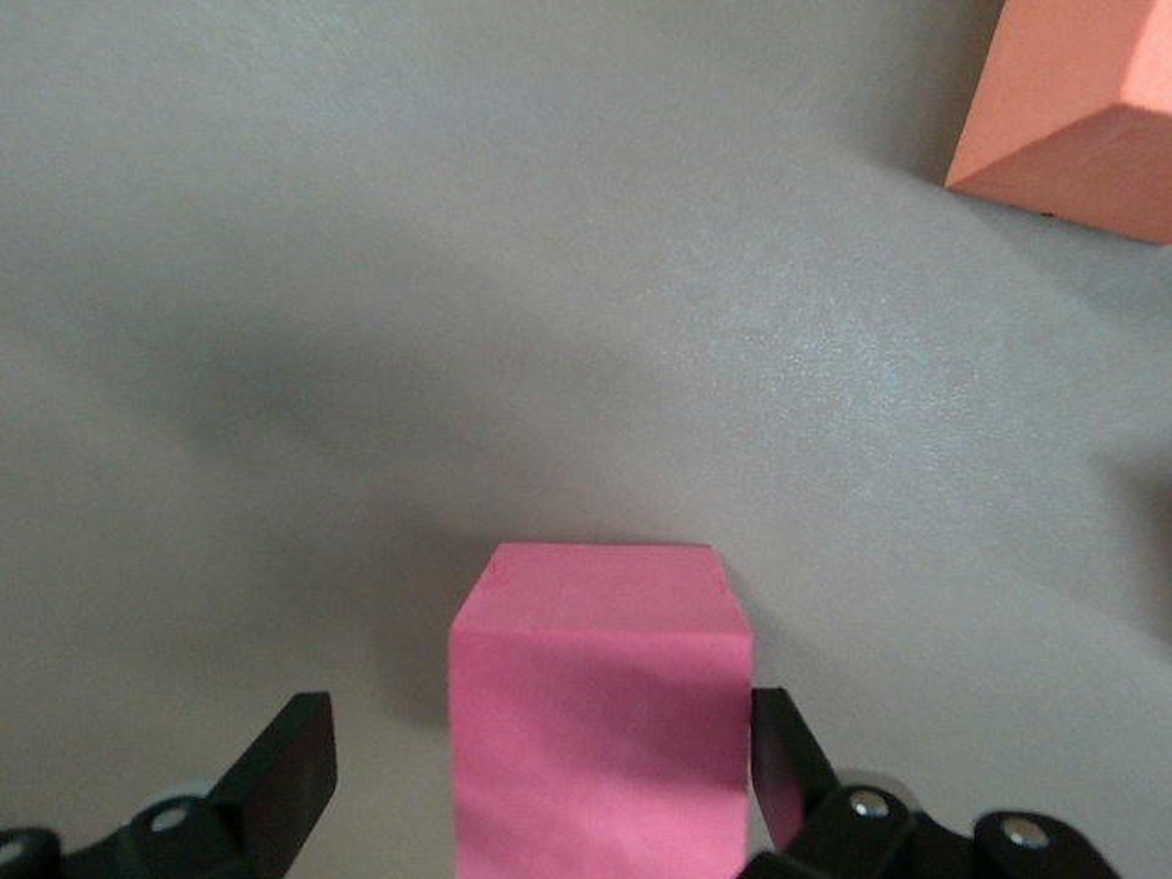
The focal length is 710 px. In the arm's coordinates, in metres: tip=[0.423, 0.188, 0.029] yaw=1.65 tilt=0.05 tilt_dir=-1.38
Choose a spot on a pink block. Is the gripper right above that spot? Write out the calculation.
Pink block: pixel (599, 676)
Going straight down, the gripper lands at: (543, 700)
Error right in the image ~ 0.015 m
Error up in the image ~ 0.020 m
Image right, in the arm's axes = (cos(yaw), sin(yaw)) = (cos(1.65), sin(1.65)) = (-0.079, 0.997)
Image up, in the arm's axes = (-sin(yaw), cos(yaw)) = (-0.997, -0.079)
Move = error right * image right + error up * image up = 0.015 * (-0.079, 0.997) + 0.020 * (-0.997, -0.079) = (-0.021, 0.013) m
Target = tip + move = (0.423, 0.188) + (-0.021, 0.013) = (0.402, 0.201) m
Length of the move = sqrt((-0.021)**2 + 0.013**2) = 0.025 m
Lined up (within 0.02 m)? 0.025 >= 0.02, so no
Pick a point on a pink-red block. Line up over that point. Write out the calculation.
Pink-red block: pixel (1068, 129)
Going straight down, the gripper lands at: (543, 700)
Error right in the image ~ 0.104 m
Error up in the image ~ 0.121 m
Image right, in the arm's axes = (cos(yaw), sin(yaw)) = (cos(1.65), sin(1.65)) = (-0.079, 0.997)
Image up, in the arm's axes = (-sin(yaw), cos(yaw)) = (-0.997, -0.079)
Move = error right * image right + error up * image up = 0.104 * (-0.079, 0.997) + 0.121 * (-0.997, -0.079) = (-0.129, 0.094) m
Target = tip + move = (0.423, 0.188) + (-0.129, 0.094) = (0.294, 0.282) m
Length of the move = sqrt((-0.129)**2 + 0.094**2) = 0.160 m
Lined up before the move (within 0.02 m)? 0.160 >= 0.02, so no
